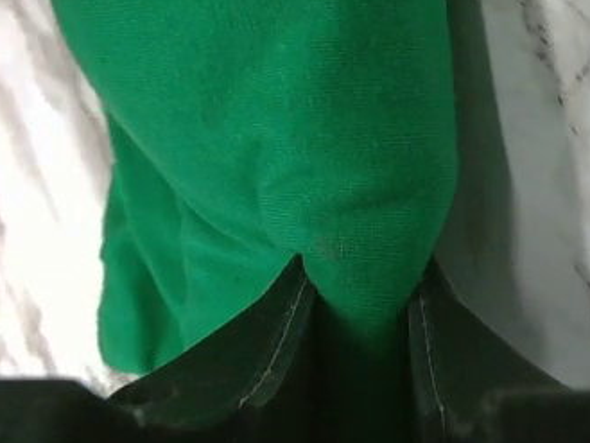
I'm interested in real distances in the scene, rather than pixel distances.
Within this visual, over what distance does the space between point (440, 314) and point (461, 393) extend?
29 mm

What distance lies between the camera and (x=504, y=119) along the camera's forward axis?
136mm

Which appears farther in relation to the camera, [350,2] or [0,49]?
[0,49]

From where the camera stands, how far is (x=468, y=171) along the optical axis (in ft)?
0.480

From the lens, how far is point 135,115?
0.144m

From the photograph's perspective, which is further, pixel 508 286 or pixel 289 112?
pixel 508 286

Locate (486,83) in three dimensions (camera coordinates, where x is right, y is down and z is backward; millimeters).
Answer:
(39, -28, -137)

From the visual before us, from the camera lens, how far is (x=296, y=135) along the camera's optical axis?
0.382 ft

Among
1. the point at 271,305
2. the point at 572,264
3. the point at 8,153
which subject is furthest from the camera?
the point at 8,153

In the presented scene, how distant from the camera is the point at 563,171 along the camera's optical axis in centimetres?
12.9

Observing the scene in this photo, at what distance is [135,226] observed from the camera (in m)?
0.224

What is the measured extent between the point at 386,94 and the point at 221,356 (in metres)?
0.049

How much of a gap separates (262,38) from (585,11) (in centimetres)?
5.7

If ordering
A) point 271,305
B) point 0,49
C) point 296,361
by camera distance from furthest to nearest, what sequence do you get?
point 0,49 > point 271,305 > point 296,361

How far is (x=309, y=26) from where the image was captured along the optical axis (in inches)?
4.45

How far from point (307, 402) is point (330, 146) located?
1.61 inches

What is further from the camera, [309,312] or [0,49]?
[0,49]

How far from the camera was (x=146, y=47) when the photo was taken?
0.135 m

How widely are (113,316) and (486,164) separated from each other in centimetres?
14.7

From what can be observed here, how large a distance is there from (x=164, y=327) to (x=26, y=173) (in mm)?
138

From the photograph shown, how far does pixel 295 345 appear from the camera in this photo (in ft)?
0.306

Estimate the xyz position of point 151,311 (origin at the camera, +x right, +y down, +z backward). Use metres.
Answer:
(-0.045, 0.028, -0.234)

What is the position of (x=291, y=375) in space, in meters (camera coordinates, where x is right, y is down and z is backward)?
(0.000, 0.018, -0.085)
